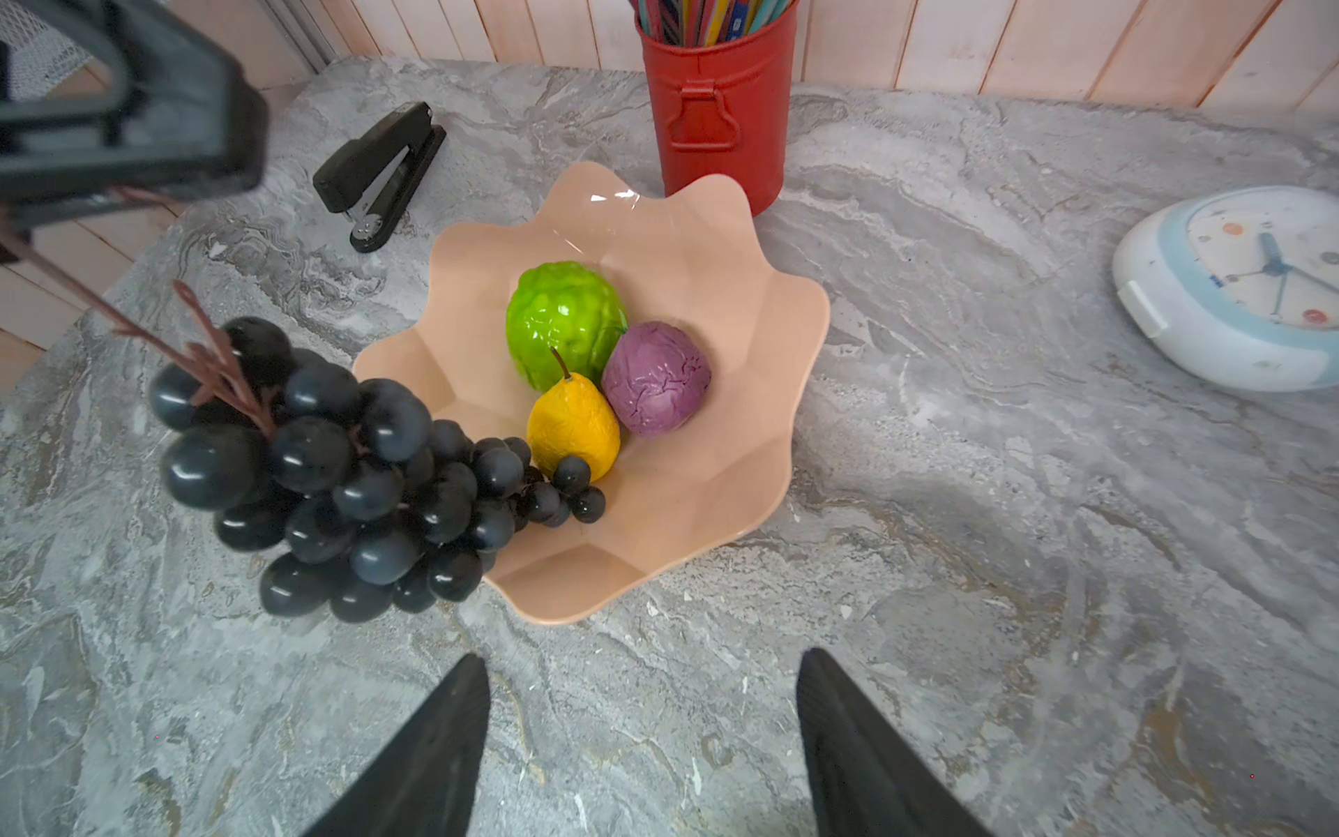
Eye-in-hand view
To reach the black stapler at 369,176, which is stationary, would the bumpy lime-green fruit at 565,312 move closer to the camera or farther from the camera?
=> Farther.
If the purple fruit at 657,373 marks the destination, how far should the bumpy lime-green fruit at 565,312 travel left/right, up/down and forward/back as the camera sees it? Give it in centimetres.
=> Right 4.8 centimeters, down 3.1 centimeters, back 1.0 centimeters.
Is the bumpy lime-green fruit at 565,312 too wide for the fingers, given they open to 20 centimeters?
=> No.
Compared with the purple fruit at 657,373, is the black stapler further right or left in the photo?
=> Left.
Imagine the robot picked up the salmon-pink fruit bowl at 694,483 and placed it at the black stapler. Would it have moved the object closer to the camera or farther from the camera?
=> Farther.
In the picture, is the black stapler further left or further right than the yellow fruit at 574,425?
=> Left.
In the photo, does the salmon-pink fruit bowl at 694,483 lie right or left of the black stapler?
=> Right.
